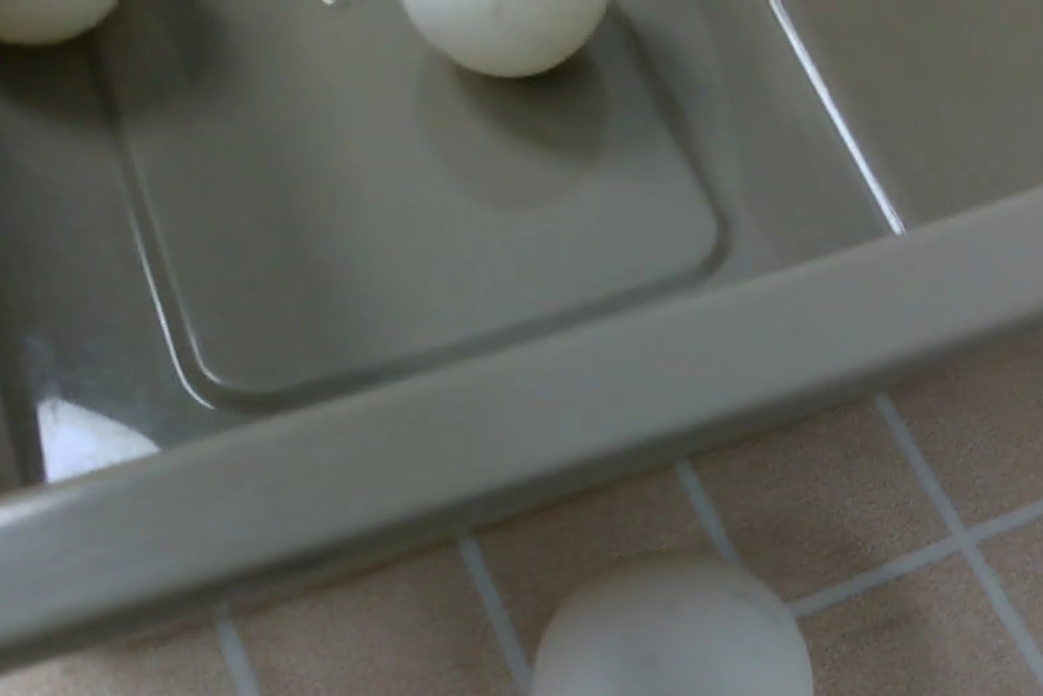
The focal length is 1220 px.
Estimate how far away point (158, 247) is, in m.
0.213
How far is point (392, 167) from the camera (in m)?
0.225
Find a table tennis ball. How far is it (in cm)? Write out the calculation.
Pixel: (672, 691)
Edges: (533, 694), (812, 694)
Apparent span = 812 - 533 = 279 px
Real span ≈ 3.7 cm
Depth = focal length · real span / apparent span = 1220 · 3.7 / 279 = 16.2 cm
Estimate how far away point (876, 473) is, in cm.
21.0
